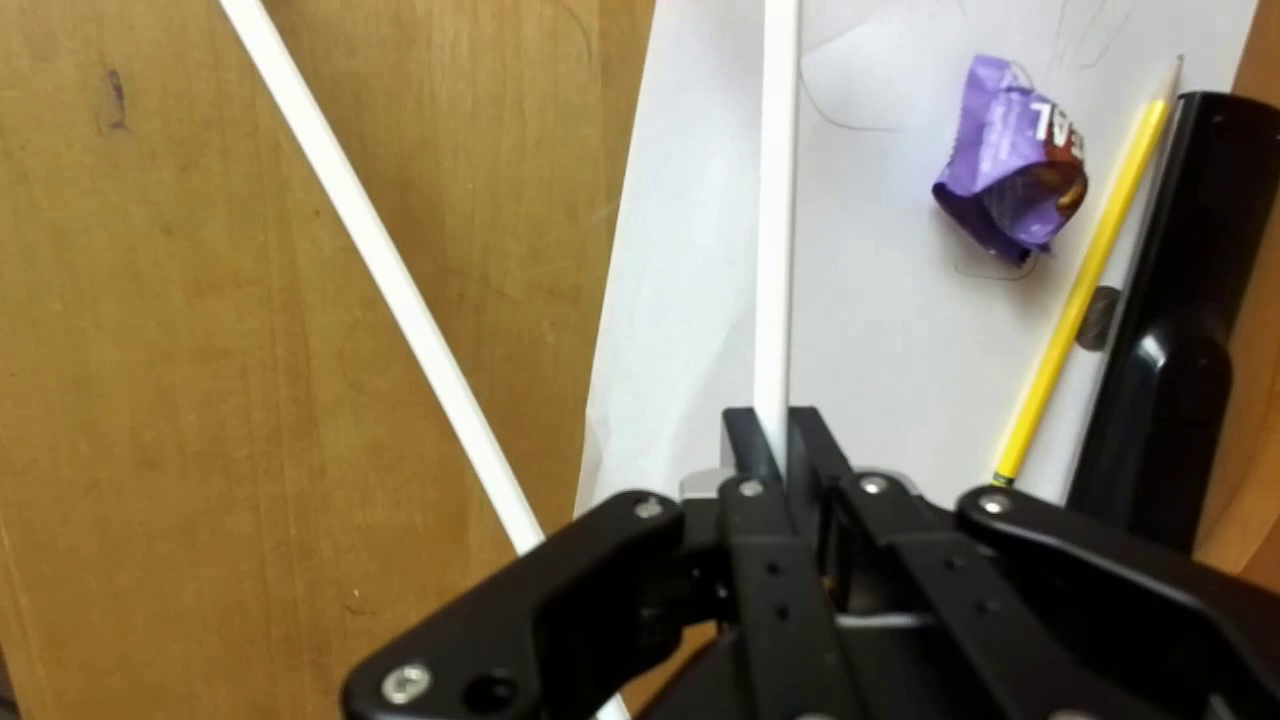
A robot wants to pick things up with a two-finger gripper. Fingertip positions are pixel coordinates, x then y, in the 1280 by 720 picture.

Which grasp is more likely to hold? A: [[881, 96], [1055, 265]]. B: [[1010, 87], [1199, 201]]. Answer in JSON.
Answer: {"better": "A", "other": "finger_hits_object"}

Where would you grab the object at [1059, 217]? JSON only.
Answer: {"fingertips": [[867, 110], [1073, 235]]}

